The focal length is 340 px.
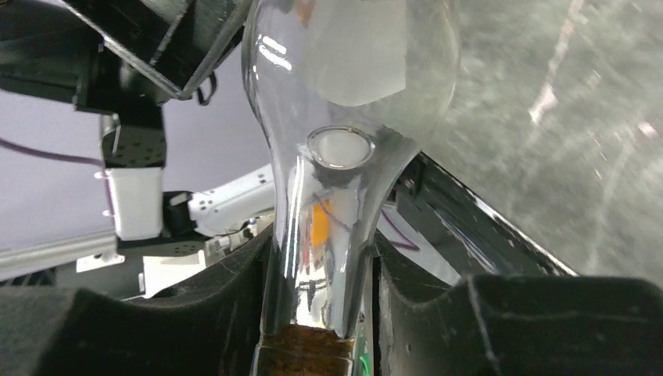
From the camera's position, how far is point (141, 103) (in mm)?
301

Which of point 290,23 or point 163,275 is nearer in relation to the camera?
point 290,23

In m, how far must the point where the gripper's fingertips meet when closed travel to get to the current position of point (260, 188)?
0.374

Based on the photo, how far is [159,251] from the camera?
50.8cm

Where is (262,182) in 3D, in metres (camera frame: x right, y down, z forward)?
(-0.113, -0.006, 0.510)

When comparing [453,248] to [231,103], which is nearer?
[453,248]

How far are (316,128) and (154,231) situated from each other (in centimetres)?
45.7

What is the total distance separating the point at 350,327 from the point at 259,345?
0.097 feet

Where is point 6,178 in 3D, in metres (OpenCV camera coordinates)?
(-0.633, -0.014, 0.642)

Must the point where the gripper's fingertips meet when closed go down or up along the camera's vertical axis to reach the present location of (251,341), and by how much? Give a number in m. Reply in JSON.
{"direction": "down", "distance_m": 0.021}

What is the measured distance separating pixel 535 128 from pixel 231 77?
1.934 ft

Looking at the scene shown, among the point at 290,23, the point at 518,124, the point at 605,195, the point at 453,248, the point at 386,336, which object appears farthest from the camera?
the point at 453,248

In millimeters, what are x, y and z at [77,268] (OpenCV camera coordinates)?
(-681, 214, 879)

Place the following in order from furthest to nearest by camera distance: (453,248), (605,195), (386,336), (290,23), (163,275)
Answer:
1. (163,275)
2. (453,248)
3. (605,195)
4. (290,23)
5. (386,336)

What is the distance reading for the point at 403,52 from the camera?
105 millimetres

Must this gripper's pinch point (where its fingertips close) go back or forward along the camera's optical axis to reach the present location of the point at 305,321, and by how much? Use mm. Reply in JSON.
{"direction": "back", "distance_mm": 43}

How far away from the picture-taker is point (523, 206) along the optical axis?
340 mm

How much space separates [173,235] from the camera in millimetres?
505

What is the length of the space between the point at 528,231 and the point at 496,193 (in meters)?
0.051

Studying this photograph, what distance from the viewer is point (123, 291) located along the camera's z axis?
3.082 ft

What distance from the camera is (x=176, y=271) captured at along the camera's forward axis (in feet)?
2.779

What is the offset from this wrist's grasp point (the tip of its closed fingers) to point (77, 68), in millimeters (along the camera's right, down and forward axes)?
(-188, -106, 100)

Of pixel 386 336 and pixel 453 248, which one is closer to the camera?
pixel 386 336

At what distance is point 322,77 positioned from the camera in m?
0.107

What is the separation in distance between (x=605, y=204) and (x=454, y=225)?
0.191 meters

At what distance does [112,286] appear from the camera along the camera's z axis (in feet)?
3.028

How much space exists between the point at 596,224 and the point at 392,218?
34.8 cm
